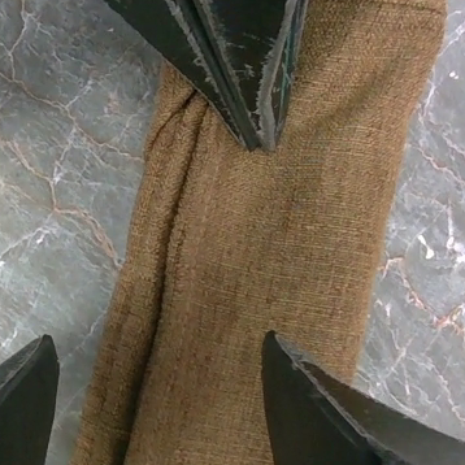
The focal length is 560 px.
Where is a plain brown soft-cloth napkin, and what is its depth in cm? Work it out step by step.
Location: (257, 229)
Opposite edges: (127, 255), (366, 318)
Apparent span = √((366 - 127)² + (318 - 255)²) = 247 px
Physical span ≈ 7.9 cm
Depth = focal length · physical span / apparent span = 560 · 7.9 / 247 = 17.9 cm
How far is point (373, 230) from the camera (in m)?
0.180
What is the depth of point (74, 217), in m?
0.172
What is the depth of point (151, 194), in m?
0.176
